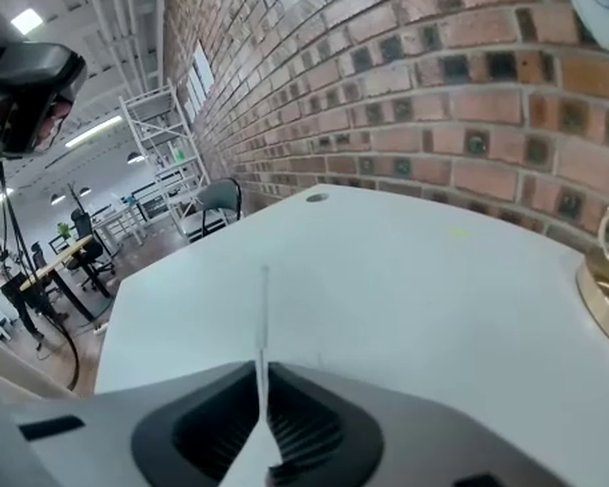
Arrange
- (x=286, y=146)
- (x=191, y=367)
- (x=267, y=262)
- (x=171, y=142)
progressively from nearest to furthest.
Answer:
(x=191, y=367), (x=267, y=262), (x=286, y=146), (x=171, y=142)

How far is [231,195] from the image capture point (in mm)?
1091

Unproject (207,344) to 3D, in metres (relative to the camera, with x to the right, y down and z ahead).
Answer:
(-0.103, 0.112, 0.187)

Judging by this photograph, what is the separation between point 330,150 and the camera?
0.579m

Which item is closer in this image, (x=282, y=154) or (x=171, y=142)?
(x=282, y=154)

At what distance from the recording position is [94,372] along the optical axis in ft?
2.666

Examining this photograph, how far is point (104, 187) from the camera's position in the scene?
10.040 ft

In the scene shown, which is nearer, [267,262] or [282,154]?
[267,262]

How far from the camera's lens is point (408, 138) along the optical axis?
0.387 meters

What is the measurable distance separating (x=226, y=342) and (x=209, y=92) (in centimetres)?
149.2

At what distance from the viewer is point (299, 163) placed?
73.1cm

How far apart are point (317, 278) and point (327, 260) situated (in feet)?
0.123

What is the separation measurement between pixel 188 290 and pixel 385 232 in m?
0.323

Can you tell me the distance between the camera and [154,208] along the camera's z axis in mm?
3874

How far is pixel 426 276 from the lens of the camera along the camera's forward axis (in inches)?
8.75

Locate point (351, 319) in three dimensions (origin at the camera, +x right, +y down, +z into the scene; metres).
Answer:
(0.049, 0.075, 0.195)

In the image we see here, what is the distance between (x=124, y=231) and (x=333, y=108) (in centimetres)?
510.0

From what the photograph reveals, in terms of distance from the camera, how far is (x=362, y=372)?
14.7cm

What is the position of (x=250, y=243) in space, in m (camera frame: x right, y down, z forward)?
(-0.102, -0.001, 0.371)

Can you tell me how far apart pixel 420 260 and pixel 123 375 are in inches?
15.47

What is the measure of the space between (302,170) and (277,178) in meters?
0.222

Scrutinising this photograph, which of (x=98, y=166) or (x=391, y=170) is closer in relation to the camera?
(x=391, y=170)

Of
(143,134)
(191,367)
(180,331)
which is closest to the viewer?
(191,367)
